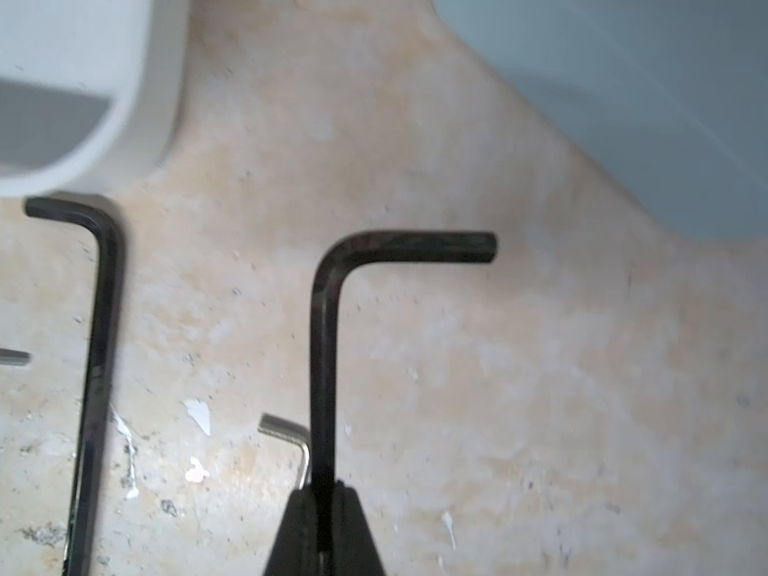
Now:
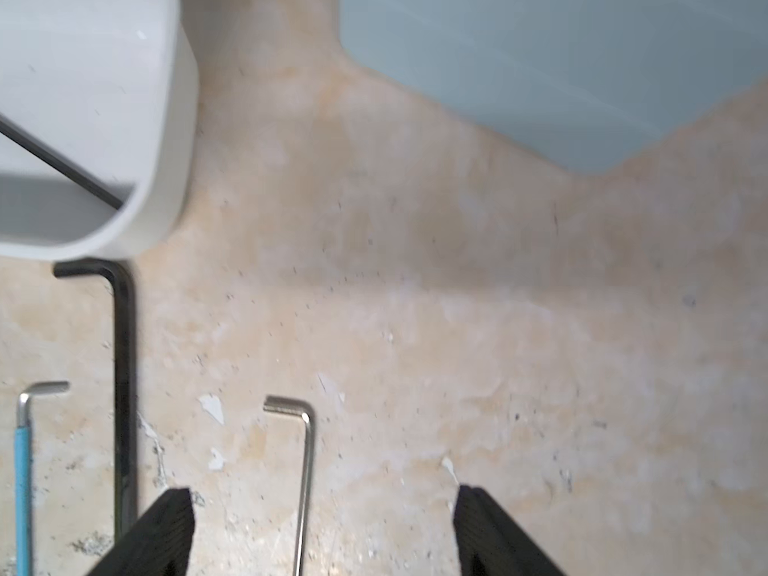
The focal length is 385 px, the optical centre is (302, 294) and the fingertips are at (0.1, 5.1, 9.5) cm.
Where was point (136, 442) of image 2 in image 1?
[105, 437]
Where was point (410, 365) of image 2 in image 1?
[430, 410]
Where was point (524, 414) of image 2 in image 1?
[539, 483]
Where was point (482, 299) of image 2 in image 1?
[525, 354]
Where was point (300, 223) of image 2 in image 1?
[335, 221]
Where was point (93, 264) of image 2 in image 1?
[74, 210]
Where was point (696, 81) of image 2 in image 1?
out of view
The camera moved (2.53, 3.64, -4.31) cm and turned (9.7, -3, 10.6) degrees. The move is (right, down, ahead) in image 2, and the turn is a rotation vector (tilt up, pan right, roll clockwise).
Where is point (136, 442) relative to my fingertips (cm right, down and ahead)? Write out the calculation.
In image 1: (105, 437)
Lens distortion: small
With the camera's turn undone = (105, 437) rotated by (-9.7, 3, -10.6) degrees = (151, 548)
Shift in y = 548 − 442 = 106 px
Pixels from centre = 548 − 294 = 254 px
Depth = (focal length × move down − pixels from centre × move ahead) ÷ shift = (385 × 3.64 − 254 × (-4.31)) ÷ 106 = (1401.4 − (-1094.74)) ÷ 106 = 2496.14 ÷ 106 = 23.5 cm
Right of the camera ≈ -10.2 cm
Down from the camera ≈ 8.5 cm
From the fingertips = (right, down, depth) − fingertips = (-10.2, 8.5, 23.5) − (0.1, 5.1, 9.5) = (-10.3, 3.4, 14.0) cm
Between the fingers? no
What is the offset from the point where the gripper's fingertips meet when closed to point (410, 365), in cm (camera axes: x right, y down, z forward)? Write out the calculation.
In image 1: (430, 410)
Lens distortion: small
With the camera's turn undone = (430, 410) rotated by (-9.7, 3, -10.6) degrees = (489, 458)
Shift in y = 458 − 365 = 93 px
Pixels from centre = 458 − 294 = 164 px
Depth = (focal length × move down − pixels from centre × move ahead) ÷ shift = (385 × 3.64 − 164 × (-4.31)) ÷ 93 = (1401.4 − (-706.84)) ÷ 93 = 2108.24 ÷ 93 = 22.7 cm
Right of the camera ≈ 6.4 cm
Down from the camera ≈ 4.0 cm
From the fingertips = (right, down, depth) − fingertips = (6.4, 4.0, 22.7) − (0.1, 5.1, 9.5) = (6.3, -1.1, 13.2) cm
Between the fingers? no
